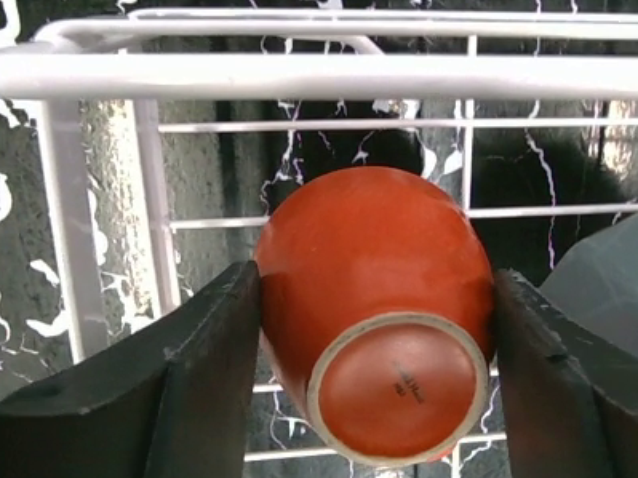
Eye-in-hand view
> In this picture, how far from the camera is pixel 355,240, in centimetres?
13.8 centimetres.
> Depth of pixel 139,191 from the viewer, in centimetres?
Roughly 21.6 centimetres from the viewpoint.
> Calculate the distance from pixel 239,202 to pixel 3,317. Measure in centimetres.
Just about 9.2 centimetres.
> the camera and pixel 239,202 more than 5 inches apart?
Yes.
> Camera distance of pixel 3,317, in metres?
The camera is 0.232 metres from pixel 3,317.
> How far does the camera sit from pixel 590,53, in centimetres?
It's about 20.1 centimetres away.
